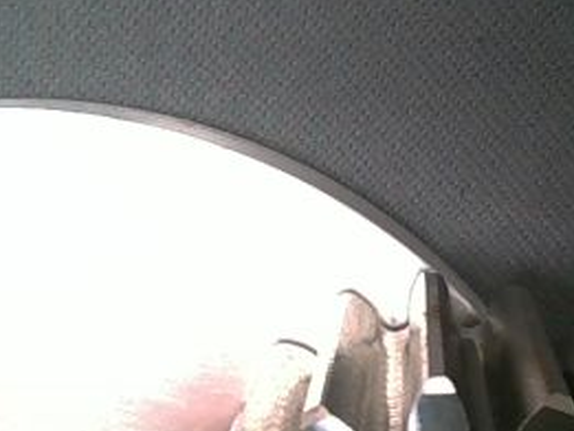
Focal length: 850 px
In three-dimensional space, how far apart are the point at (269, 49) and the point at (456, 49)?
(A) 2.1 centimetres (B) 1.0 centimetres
(A) 2.1 centimetres

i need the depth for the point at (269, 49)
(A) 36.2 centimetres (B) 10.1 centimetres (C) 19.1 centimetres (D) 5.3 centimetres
(B) 10.1 centimetres

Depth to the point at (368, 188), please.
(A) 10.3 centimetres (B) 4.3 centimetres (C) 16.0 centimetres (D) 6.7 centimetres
(A) 10.3 centimetres

